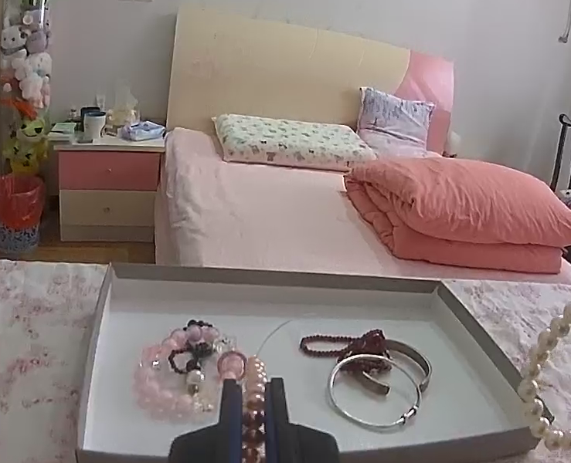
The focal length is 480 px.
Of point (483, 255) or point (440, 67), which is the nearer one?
point (483, 255)

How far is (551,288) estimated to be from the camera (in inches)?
23.52

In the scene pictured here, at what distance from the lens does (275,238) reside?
1.301 m

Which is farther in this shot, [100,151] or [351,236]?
[100,151]

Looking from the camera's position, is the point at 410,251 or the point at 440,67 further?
the point at 440,67

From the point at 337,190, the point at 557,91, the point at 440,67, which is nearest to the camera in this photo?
the point at 337,190

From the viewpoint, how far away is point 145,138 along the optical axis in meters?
1.936

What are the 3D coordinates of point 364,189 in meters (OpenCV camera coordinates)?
(0.278, -0.150, 1.660)

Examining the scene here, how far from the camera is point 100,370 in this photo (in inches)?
12.12

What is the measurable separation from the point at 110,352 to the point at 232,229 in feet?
3.231

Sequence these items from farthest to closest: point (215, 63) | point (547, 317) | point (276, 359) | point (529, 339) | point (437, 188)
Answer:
point (215, 63) → point (437, 188) → point (547, 317) → point (529, 339) → point (276, 359)

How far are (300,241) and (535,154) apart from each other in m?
2.356

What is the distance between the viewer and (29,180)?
1.849 meters

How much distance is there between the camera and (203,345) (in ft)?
1.135

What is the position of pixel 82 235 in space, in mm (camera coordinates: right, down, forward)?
(-889, 6, 1954)

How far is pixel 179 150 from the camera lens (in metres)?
1.888

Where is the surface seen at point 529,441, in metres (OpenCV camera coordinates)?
(0.185, 0.150, 0.294)

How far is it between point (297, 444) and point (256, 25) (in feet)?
7.339

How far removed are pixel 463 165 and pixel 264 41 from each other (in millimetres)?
1142

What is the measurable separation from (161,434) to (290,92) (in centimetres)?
212.0

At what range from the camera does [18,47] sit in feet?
5.470

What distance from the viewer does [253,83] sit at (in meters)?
2.169

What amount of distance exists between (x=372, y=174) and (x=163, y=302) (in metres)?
1.240
